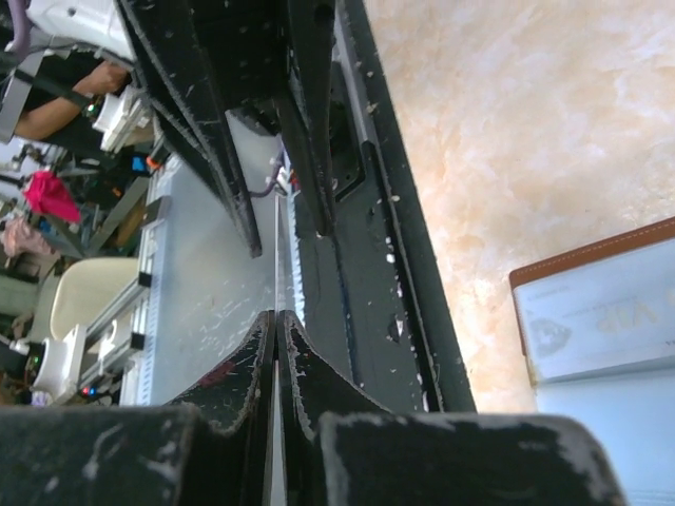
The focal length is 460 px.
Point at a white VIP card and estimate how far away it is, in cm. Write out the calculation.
Location: (633, 308)
Edges: (612, 258), (639, 364)
Size in pixels = sqrt((639 - 612)^2 + (364 - 258)^2) = 109 px
True size: about 5.9 cm
Depth = focal length * true size / size in pixels = 460 * 5.9 / 109 = 24.9 cm
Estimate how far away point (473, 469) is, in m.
0.031
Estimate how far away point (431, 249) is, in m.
0.371
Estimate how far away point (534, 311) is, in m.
0.279
